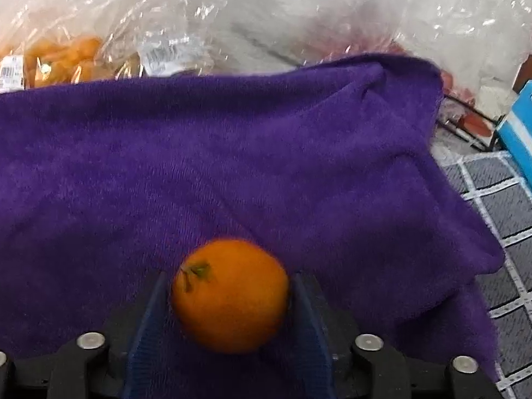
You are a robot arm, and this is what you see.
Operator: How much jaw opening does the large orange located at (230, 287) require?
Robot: Roughly 3.6cm
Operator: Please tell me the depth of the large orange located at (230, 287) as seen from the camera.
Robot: Roughly 9.6cm
